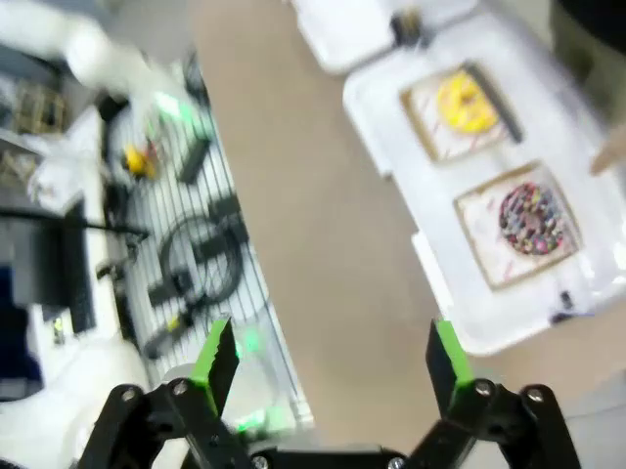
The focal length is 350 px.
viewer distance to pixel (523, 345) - 0.397 meters
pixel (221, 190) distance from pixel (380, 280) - 0.478 meters
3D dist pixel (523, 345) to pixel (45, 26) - 1.014 meters
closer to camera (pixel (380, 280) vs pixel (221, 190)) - pixel (380, 280)
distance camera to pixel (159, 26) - 2.326 meters
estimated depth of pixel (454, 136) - 0.463 meters
